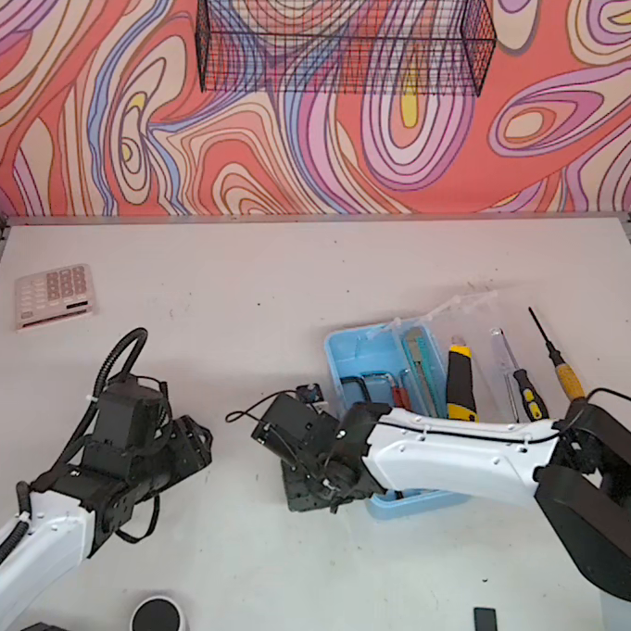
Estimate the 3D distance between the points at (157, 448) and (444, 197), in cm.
75.4
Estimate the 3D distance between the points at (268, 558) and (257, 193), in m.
0.643
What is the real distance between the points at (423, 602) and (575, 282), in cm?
60.9
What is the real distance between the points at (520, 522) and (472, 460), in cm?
40.9
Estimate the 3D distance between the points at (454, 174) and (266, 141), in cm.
34.4
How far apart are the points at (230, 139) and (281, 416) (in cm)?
59.3
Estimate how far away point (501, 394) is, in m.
0.875
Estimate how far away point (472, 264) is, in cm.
118.0
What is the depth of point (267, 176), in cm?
121.7
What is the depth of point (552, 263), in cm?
117.8
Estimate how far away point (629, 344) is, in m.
1.073
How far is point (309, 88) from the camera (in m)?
1.109
